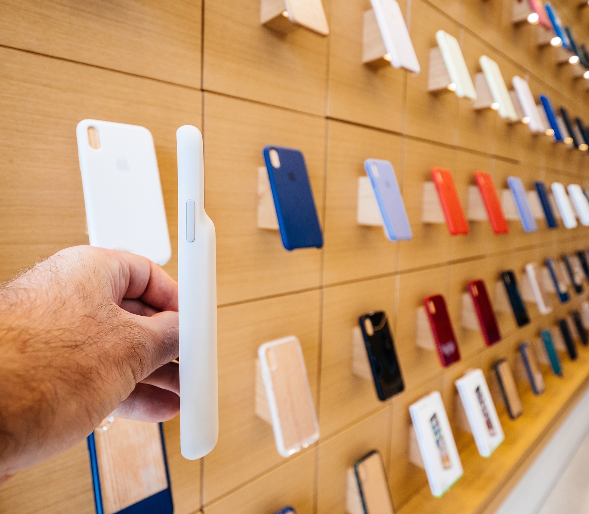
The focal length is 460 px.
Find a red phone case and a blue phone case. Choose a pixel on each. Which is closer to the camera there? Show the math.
Red phone case: pixel (441, 329), depth ≈ 91.3 cm
Blue phone case: pixel (294, 200), depth ≈ 61.8 cm
Depths: 61.8 < 91.3
Answer: blue phone case
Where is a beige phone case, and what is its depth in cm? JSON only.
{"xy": [288, 394], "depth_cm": 64.1}
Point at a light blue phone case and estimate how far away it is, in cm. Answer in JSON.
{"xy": [388, 199], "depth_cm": 74.4}
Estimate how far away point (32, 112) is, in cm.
46.7
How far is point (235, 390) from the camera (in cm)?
65.1
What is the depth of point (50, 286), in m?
0.325
